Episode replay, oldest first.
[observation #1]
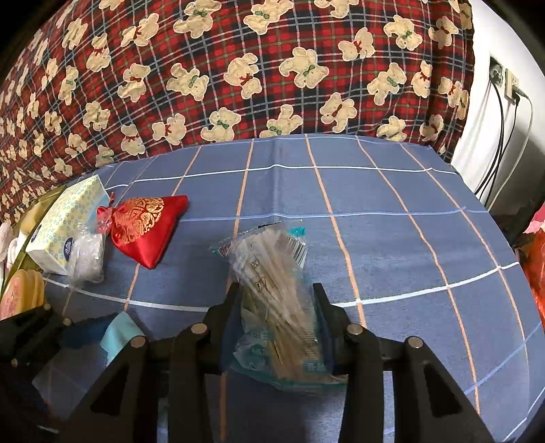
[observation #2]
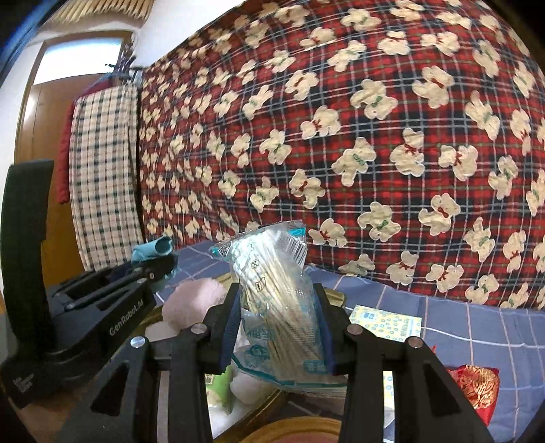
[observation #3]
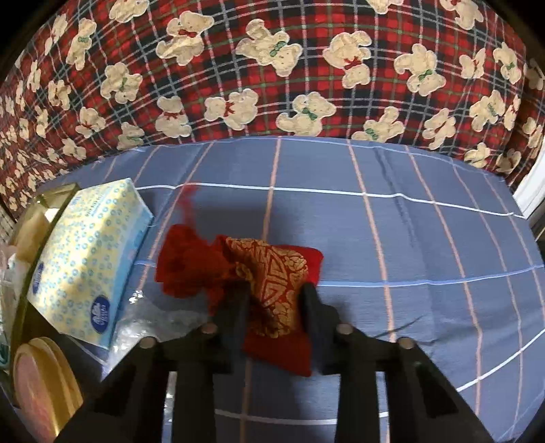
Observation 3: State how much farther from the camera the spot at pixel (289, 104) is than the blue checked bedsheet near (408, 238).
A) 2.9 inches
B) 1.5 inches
A
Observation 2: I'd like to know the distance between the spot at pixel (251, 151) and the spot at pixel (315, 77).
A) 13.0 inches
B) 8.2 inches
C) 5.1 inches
B
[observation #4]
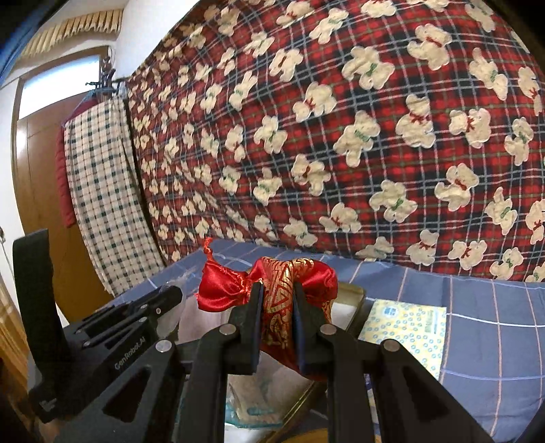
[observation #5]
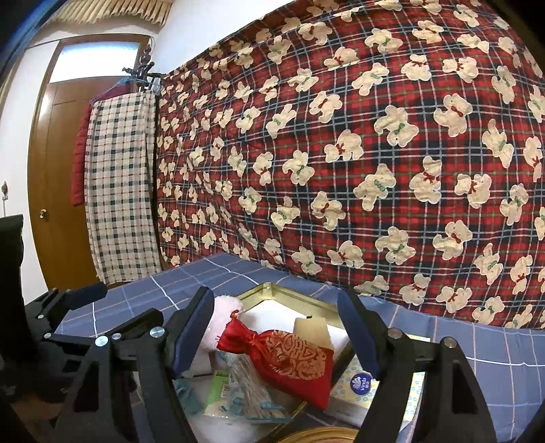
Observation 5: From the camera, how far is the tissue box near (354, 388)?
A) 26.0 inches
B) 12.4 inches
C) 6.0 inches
C
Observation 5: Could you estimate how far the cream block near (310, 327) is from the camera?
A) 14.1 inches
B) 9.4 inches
B
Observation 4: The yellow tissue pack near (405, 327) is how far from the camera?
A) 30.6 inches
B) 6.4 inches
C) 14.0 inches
B
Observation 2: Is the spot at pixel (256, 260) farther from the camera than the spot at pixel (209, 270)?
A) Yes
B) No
B
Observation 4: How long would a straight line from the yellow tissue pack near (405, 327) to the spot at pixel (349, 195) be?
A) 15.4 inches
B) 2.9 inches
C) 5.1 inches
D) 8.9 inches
D
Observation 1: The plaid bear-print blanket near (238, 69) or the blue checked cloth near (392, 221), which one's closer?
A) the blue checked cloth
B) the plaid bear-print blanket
A
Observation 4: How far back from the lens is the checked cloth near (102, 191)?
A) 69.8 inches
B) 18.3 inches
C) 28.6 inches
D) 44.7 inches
C
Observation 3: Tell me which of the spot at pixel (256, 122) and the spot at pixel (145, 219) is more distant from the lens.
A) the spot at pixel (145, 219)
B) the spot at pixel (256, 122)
B
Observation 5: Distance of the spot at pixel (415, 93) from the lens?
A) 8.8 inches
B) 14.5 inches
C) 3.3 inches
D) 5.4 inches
A
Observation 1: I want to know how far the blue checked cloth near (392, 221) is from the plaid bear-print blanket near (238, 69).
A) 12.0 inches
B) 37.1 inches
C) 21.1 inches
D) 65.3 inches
A
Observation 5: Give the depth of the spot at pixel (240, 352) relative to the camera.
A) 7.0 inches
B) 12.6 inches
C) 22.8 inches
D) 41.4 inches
A
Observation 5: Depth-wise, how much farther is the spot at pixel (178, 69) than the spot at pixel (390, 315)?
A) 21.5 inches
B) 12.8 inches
B
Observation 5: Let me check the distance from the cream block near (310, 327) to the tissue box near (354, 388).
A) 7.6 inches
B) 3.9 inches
B
